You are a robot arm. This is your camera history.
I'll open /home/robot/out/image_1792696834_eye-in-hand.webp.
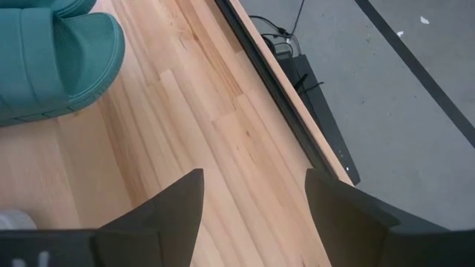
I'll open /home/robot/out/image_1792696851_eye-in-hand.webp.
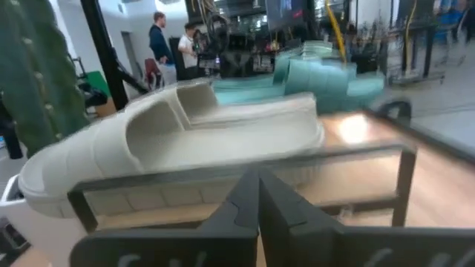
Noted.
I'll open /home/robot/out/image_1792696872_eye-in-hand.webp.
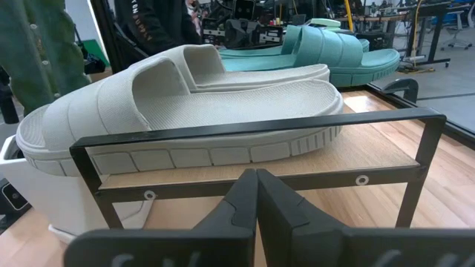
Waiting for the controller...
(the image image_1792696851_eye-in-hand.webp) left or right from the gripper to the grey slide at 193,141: Left
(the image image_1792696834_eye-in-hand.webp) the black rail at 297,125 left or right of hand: Right
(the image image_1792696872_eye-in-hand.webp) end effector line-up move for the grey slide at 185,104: Left 5 cm, up 1 cm
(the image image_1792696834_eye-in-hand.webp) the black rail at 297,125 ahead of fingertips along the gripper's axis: 27 cm
